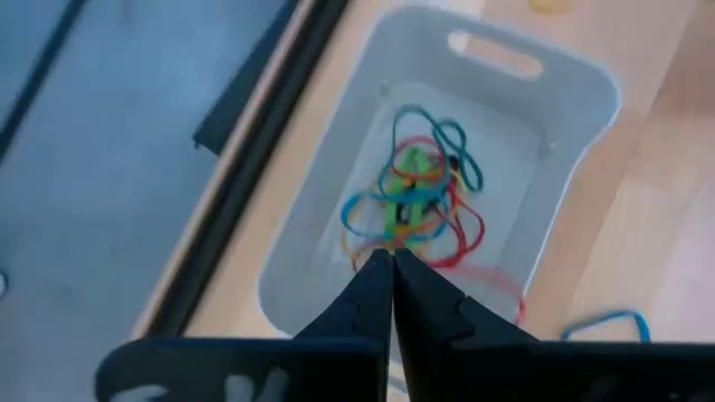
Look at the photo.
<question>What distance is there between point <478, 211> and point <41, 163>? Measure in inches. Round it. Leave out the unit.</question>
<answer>50</answer>
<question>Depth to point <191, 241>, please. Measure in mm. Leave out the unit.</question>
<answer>271</answer>
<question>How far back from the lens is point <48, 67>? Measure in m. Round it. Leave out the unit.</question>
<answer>1.05</answer>
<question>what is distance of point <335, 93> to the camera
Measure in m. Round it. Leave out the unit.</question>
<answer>0.28</answer>
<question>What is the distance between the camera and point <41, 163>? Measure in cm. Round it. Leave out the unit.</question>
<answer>102</answer>
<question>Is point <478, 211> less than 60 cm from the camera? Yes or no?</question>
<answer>Yes</answer>
